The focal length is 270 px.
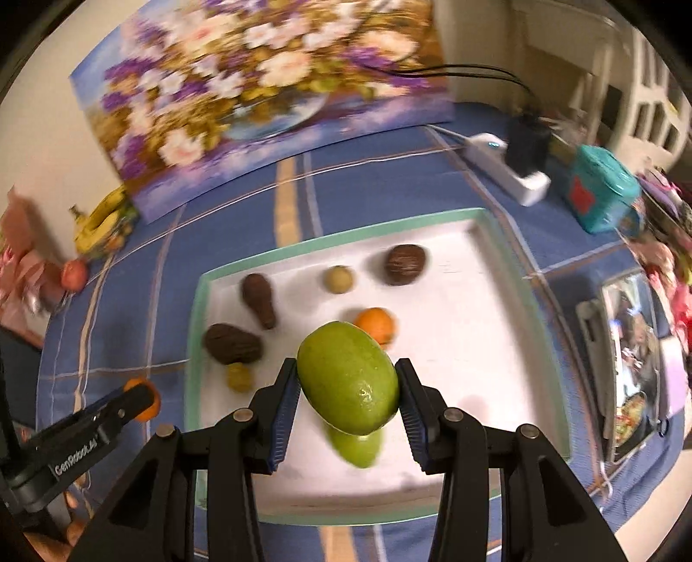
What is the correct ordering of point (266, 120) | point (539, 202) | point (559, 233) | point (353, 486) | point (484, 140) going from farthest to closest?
point (266, 120)
point (484, 140)
point (539, 202)
point (559, 233)
point (353, 486)

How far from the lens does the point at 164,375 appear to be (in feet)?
0.770

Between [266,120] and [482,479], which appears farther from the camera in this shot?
[266,120]

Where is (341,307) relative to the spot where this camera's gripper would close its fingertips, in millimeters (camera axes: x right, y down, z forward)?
(-4, -27, 98)

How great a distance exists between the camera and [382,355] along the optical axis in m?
0.100

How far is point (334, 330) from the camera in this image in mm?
106

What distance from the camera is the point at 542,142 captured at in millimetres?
175

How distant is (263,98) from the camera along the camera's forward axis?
287mm

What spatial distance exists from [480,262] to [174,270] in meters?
0.361

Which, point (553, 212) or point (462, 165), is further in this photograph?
point (462, 165)

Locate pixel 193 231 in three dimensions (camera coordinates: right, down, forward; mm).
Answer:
(-218, -94, 330)

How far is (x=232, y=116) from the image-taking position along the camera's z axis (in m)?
0.297

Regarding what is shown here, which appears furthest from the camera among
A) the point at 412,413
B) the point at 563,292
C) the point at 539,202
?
the point at 539,202

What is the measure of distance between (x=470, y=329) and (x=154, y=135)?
501 millimetres

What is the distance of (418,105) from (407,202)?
205mm

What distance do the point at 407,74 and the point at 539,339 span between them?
380mm

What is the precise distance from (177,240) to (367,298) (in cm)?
30.2

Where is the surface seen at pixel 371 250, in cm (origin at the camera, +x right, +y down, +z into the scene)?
(2.5, -4.3, 24.5)

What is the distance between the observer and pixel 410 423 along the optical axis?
83mm

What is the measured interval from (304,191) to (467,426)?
30.5 cm

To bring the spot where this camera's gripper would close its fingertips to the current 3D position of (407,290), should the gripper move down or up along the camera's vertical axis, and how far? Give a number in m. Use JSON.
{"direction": "up", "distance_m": 0.041}

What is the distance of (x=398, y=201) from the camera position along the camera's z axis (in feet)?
0.881

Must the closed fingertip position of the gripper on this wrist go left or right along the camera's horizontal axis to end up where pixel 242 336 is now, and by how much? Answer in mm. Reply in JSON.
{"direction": "left", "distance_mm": 87}

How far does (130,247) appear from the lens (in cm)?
37.6

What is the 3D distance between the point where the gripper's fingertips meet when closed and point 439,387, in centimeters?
9.0

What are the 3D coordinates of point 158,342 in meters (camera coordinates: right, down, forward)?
(-0.221, 0.054, 0.257)
